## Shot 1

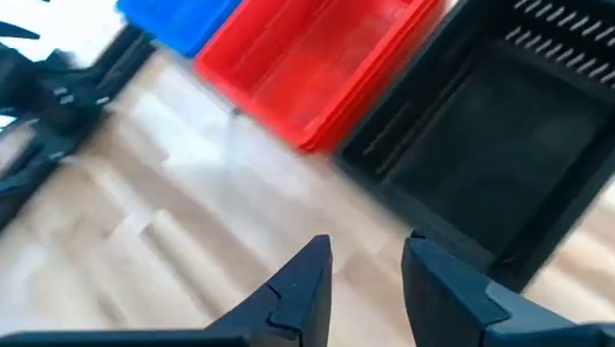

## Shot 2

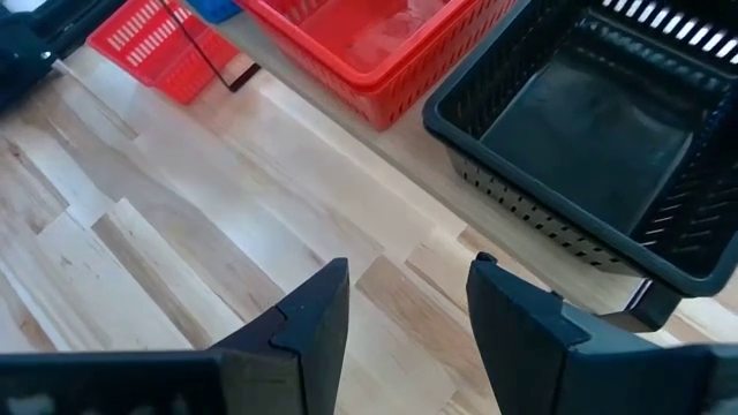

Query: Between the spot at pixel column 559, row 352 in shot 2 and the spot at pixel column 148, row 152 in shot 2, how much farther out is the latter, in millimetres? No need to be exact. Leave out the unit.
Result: 342
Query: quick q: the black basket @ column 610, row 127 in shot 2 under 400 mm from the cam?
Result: yes
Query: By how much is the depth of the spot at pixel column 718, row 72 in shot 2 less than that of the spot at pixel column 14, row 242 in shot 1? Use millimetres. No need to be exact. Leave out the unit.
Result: 410
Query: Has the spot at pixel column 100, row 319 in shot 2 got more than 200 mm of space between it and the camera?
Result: yes
